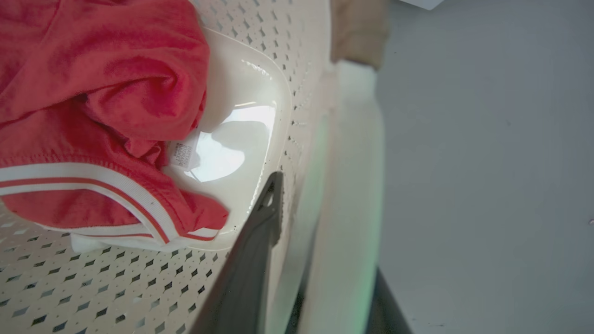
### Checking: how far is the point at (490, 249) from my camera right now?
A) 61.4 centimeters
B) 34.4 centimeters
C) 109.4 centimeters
B

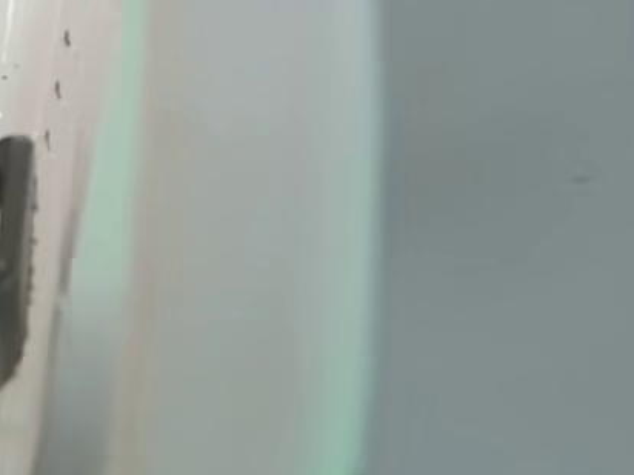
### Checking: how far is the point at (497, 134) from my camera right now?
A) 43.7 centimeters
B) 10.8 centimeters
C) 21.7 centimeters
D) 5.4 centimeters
C

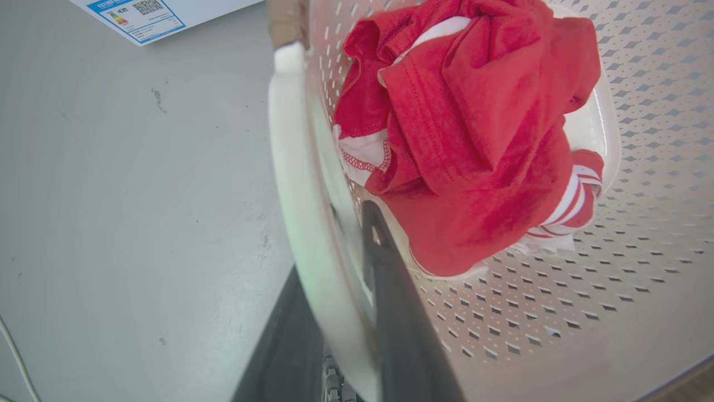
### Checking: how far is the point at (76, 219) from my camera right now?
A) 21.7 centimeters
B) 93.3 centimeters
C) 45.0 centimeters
C

